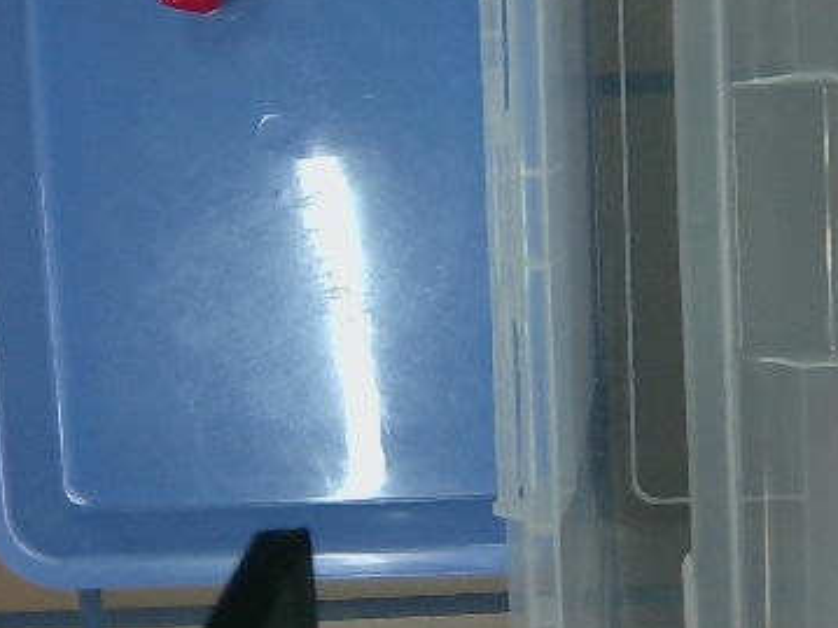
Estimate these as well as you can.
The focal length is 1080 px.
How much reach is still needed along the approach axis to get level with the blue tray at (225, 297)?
328 millimetres

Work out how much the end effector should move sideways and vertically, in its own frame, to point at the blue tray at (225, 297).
165 millimetres to the left and 43 millimetres down

